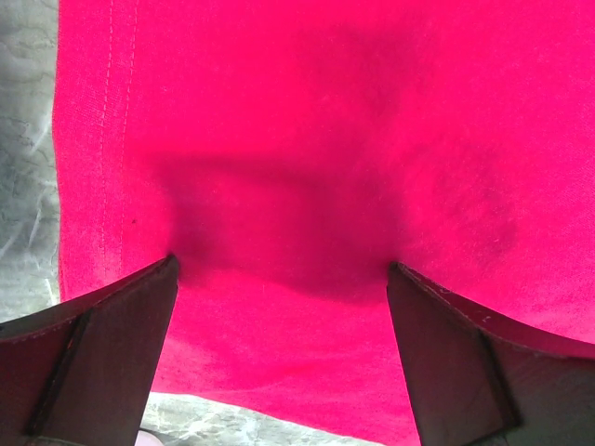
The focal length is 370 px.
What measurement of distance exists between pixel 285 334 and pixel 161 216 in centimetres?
7.8

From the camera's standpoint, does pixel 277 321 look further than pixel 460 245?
Yes

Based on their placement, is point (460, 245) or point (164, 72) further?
point (460, 245)

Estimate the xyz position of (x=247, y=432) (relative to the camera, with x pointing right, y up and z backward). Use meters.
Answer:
(-0.030, -0.128, -0.223)

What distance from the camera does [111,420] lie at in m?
0.10

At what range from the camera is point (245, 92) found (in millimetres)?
116

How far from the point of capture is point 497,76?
0.364 feet

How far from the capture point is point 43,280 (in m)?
0.16

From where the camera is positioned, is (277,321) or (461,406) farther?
(277,321)

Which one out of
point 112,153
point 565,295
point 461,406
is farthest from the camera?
point 565,295

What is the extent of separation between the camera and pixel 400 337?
5.22 inches

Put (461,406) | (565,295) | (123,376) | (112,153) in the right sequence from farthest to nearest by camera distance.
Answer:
1. (565,295)
2. (112,153)
3. (123,376)
4. (461,406)

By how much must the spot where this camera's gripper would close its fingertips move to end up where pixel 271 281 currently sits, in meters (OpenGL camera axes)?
(-0.005, -0.006, -0.006)

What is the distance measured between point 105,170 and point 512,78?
5.48 inches

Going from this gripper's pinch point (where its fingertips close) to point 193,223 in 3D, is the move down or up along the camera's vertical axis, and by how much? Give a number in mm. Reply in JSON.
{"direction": "up", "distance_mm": 18}

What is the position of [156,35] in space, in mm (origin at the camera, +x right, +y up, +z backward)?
(-41, 56, -107)

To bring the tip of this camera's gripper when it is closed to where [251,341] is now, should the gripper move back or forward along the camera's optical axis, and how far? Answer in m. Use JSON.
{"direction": "forward", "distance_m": 0.025}

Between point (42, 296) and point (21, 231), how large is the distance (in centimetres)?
3.6

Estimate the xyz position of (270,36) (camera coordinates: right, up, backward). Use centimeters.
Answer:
(-0.8, 5.6, -10.7)

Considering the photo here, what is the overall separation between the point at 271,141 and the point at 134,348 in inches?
3.11

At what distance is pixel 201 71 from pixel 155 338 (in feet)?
0.30

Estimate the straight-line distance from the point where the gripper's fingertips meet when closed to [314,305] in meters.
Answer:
0.03

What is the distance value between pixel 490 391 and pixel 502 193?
0.276 ft

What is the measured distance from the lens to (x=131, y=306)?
108 millimetres

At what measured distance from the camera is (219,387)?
195 millimetres

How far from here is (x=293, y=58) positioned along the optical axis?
0.11m

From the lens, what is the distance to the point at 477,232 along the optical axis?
5.48 inches
